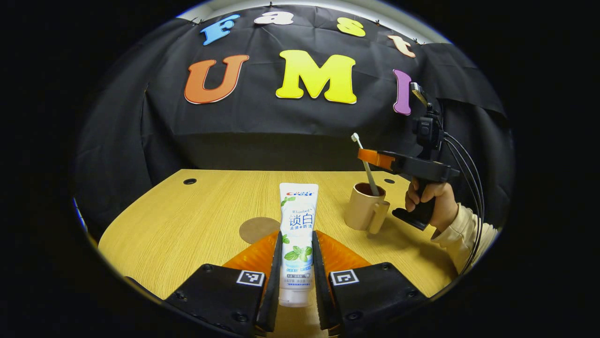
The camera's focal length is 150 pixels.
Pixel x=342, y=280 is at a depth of 5.7 cm.
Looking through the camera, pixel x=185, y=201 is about 31.4 cm away.
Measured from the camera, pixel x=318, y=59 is 45.9 cm away.
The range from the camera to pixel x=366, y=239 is 25.5 cm.
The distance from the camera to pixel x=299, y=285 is 9.3 cm.
